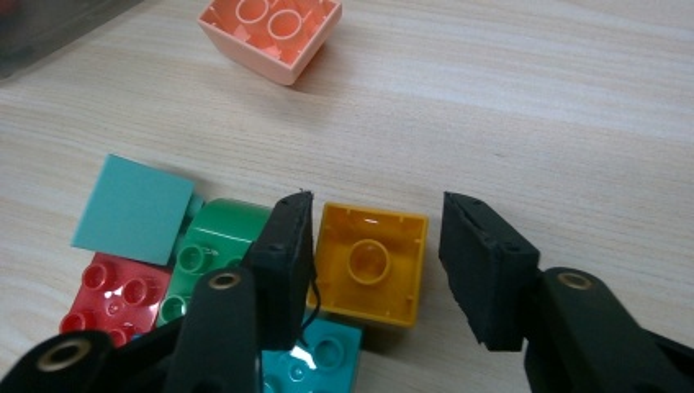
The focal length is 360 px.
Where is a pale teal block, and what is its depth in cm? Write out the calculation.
Position in the image: (135, 210)
Opposite edges: (119, 256), (151, 168)
Size in the image = sqrt((151 - 119)^2 + (256 - 168)^2) = 94 px
True size ≈ 3.1 cm
Depth = focal length * true size / size in the image = 360 * 3.1 / 94 = 11.9 cm
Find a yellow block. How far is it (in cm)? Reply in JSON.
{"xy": [372, 262], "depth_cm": 9.4}
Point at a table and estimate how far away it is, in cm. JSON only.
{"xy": [531, 99], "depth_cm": 13.4}
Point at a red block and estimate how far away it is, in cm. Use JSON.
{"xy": [118, 290], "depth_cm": 11.8}
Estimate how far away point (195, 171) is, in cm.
14.7
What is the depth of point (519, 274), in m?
0.069
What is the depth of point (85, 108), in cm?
16.4
